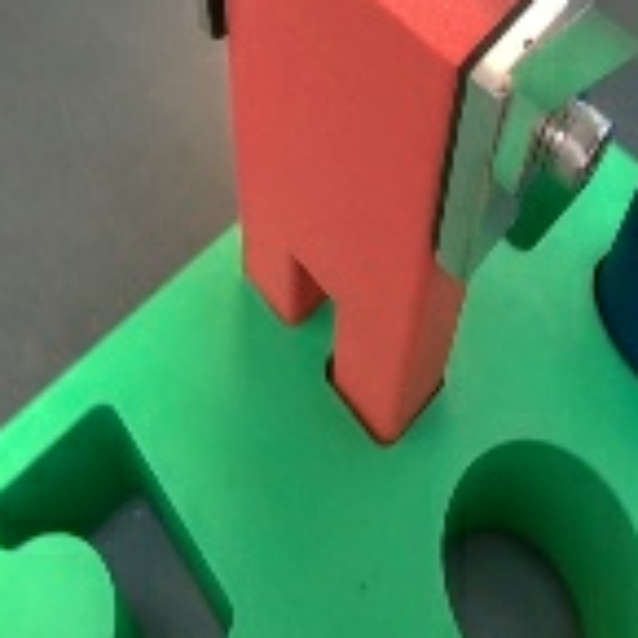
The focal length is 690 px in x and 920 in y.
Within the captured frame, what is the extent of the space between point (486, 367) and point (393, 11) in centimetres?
11.0

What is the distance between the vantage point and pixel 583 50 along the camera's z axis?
0.10 meters

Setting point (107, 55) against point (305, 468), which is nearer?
point (305, 468)

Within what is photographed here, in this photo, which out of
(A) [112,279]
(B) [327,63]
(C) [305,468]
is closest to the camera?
(B) [327,63]

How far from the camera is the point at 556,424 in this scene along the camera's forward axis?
7.72 inches

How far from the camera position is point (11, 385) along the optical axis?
0.25m

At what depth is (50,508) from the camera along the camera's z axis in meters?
0.20

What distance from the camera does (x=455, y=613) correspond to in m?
0.22

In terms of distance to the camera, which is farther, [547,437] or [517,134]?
[547,437]

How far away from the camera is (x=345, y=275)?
165mm

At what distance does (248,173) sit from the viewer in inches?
7.05

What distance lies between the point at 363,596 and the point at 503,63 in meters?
0.11

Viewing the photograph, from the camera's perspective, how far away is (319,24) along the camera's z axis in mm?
126

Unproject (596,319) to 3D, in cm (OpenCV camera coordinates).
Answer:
(8.5, 0.0, 21.1)

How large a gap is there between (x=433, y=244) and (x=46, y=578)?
4.58 inches

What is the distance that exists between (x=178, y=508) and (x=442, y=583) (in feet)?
0.23

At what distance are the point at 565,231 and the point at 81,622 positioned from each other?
168 mm

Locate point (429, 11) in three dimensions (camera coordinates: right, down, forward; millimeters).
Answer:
(18, -38, 111)

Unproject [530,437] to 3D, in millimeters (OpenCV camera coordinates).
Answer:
(59, 24, 194)

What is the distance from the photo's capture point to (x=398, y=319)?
155 millimetres

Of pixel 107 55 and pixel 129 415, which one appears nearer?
pixel 129 415

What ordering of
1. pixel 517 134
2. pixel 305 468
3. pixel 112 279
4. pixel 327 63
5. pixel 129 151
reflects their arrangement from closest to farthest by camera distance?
pixel 517 134 < pixel 327 63 < pixel 305 468 < pixel 112 279 < pixel 129 151

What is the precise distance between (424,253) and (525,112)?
0.04m
